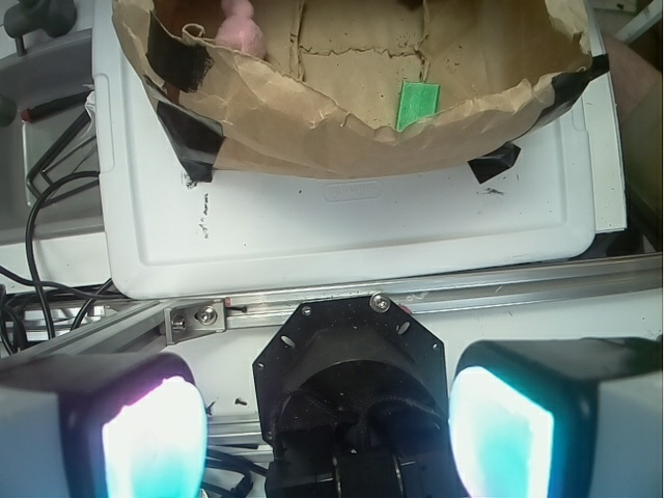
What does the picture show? An open gripper faces a white plastic lid with a taped brown paper bag on it, which has a pink object and a green block inside.
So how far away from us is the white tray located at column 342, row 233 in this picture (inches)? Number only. 10.8
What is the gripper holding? The gripper isn't holding anything.
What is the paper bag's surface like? Creased and wrinkled
